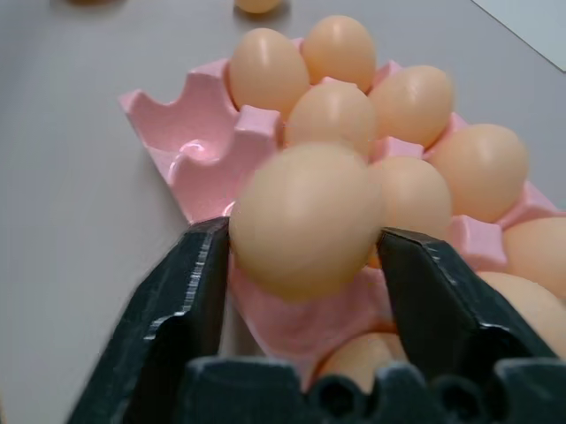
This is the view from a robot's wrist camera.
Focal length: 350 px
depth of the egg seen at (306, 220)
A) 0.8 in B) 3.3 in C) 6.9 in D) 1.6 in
B
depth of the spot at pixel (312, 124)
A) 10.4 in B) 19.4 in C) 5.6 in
C
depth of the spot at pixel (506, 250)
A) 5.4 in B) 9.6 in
A
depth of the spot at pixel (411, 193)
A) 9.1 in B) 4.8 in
B
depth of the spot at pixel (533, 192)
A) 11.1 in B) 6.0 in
B
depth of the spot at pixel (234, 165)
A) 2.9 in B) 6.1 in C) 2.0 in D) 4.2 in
B
